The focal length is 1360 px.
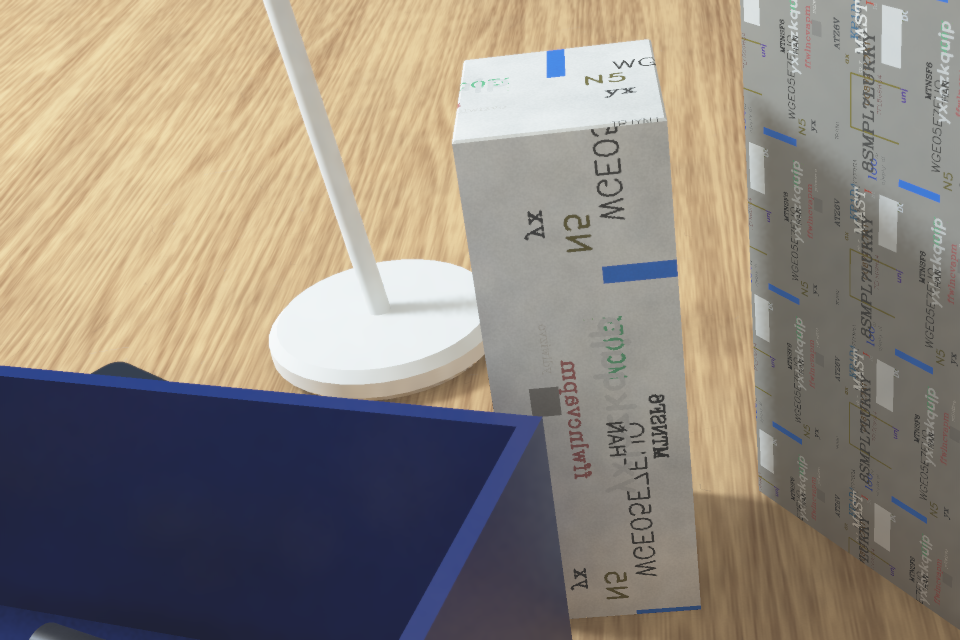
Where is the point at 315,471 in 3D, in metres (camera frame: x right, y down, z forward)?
(-0.055, 0.051, 0.455)

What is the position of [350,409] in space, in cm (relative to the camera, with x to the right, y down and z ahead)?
(-4.1, 2.9, 43.5)

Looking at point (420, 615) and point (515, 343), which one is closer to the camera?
point (420, 615)

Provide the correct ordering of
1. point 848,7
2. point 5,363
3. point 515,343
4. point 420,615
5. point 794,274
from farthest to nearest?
point 5,363 → point 794,274 → point 515,343 → point 848,7 → point 420,615

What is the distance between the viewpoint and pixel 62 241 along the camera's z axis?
870mm

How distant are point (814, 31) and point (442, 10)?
30.82 inches

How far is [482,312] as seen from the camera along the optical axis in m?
0.444

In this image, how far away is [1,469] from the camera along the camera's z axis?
512mm

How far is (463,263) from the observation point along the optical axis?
30.33 inches

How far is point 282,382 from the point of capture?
68.6cm

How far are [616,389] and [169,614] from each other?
199 mm

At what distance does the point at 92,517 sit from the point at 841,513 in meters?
0.282

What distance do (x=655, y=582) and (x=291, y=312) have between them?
284 millimetres

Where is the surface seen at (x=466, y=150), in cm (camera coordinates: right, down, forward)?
(-0.4, -5.2, 41.5)

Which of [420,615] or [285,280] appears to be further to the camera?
[285,280]

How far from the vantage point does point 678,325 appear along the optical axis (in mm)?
444

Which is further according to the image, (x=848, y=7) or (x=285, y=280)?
(x=285, y=280)

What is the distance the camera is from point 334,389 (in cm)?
65.5

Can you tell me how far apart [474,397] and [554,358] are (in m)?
0.202

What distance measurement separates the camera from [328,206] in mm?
861

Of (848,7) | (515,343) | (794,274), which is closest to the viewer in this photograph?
(848,7)

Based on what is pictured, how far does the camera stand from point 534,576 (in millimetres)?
420

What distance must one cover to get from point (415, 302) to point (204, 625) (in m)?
0.233
